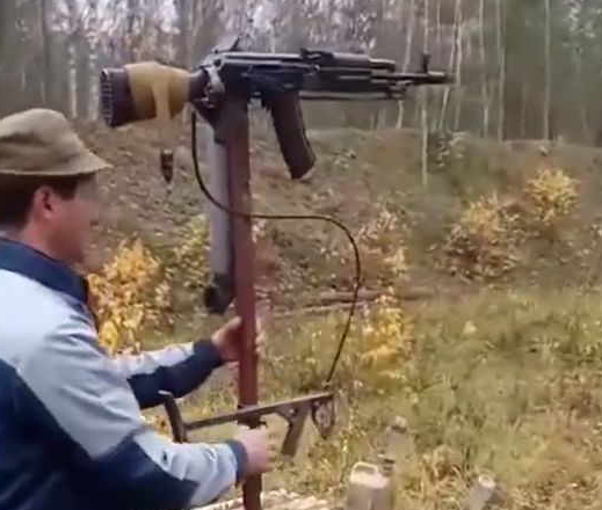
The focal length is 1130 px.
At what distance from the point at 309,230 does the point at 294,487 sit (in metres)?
1.47

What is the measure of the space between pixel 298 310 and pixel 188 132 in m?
2.09

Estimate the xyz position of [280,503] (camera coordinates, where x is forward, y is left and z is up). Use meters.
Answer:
(3.14, 0.06, -0.69)

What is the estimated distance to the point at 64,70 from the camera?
433 cm

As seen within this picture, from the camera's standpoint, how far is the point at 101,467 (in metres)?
1.16

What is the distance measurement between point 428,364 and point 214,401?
2.71 ft

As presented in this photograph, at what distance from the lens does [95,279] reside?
4101 millimetres

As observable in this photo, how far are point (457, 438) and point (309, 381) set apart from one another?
551 millimetres

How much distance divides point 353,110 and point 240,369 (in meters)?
3.14

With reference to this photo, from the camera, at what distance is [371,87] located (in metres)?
1.90

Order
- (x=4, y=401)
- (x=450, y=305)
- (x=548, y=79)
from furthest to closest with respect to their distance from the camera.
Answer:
(x=548, y=79) → (x=450, y=305) → (x=4, y=401)

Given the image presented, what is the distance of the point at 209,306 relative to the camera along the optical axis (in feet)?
5.82

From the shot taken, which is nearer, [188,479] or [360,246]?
[188,479]

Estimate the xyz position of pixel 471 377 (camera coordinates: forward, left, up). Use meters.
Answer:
(3.93, -0.59, -0.43)

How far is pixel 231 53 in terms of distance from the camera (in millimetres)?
1720

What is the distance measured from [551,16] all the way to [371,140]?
1039 millimetres

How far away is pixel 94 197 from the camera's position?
130 centimetres

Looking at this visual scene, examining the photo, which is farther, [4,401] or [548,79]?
[548,79]

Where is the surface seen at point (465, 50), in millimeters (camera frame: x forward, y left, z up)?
(4767, -691, 859)

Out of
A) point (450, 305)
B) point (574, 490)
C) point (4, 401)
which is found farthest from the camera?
point (450, 305)

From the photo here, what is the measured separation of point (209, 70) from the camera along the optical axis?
1.72m

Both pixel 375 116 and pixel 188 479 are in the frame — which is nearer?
pixel 188 479

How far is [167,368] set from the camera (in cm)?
156
